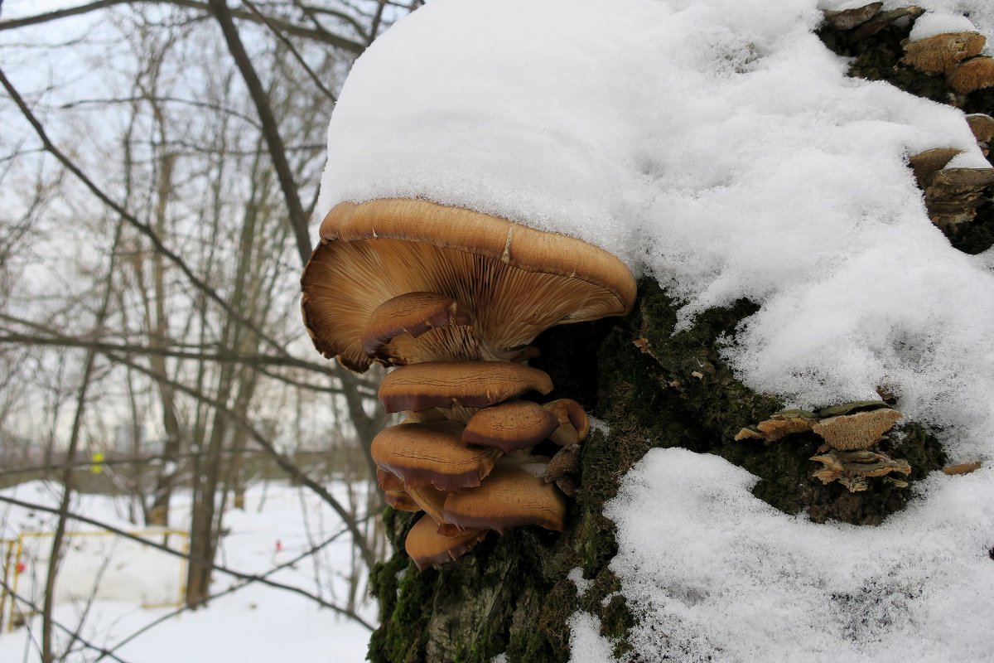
I'm curious how long the brown mushroom cap at x=456, y=270 is. Use a full sentence.
Along its longest axis, the brown mushroom cap at x=456, y=270 measures 0.125 metres.
